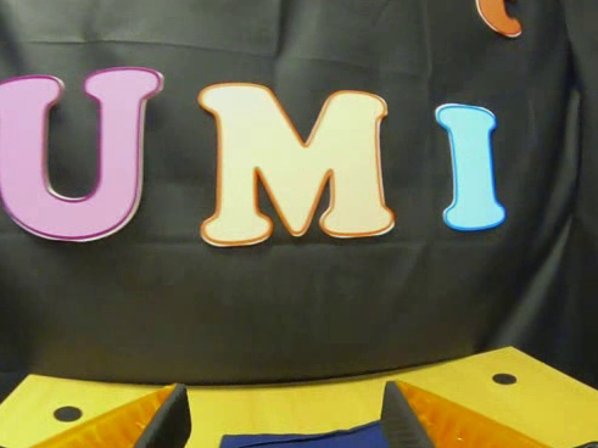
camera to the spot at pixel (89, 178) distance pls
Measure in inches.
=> 17.4 in
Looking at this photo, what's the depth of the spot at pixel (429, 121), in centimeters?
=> 55.2 cm
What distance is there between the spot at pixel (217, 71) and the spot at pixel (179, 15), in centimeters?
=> 10.4 cm
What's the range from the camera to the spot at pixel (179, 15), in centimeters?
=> 41.9 cm
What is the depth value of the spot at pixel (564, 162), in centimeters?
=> 64.8 cm
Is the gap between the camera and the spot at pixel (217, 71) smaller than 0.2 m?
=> no
